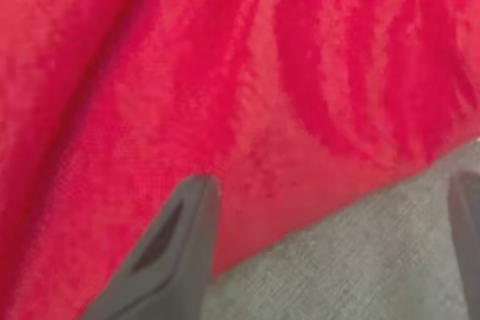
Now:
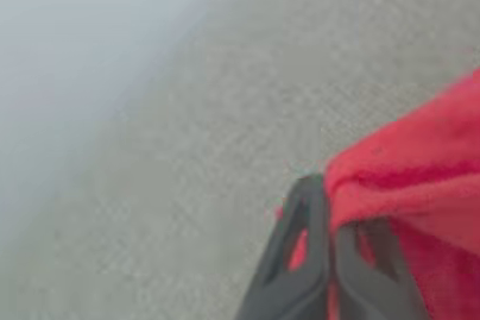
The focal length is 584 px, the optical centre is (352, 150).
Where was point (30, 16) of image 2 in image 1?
out of view
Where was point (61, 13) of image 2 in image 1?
out of view
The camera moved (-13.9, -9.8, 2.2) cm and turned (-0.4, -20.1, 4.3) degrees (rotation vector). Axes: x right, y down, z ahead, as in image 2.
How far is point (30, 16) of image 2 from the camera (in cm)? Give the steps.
Same point in image 1: out of view, so can't triangulate
Estimated depth ~ 38.6 cm
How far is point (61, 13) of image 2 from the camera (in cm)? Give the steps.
Same point in image 1: out of view, so can't triangulate
Estimated depth ~ 40.0 cm
